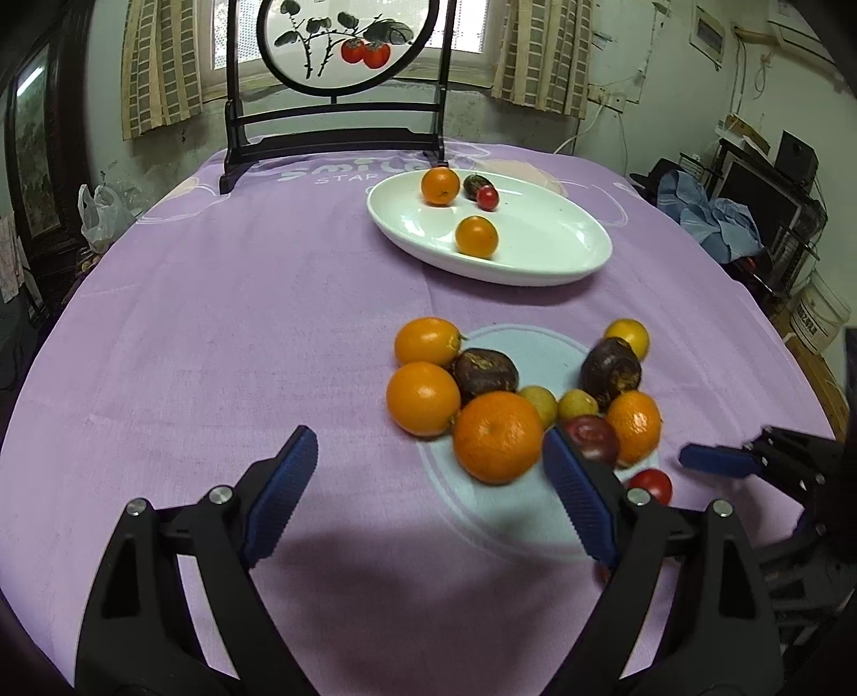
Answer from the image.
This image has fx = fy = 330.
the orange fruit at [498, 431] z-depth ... 139 millimeters
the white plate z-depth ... 324 millimeters
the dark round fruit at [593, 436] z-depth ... 139 millimeters
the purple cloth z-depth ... 212 millimeters
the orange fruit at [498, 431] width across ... 44 millimeters
